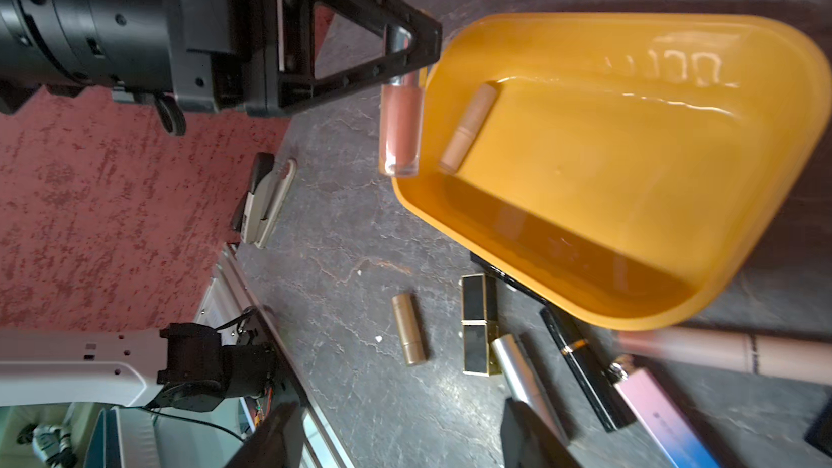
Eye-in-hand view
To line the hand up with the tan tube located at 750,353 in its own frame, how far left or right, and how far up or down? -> 18 cm to the right; 4 cm down
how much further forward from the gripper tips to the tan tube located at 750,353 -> around 7 cm
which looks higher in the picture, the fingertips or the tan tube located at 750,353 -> the tan tube located at 750,353
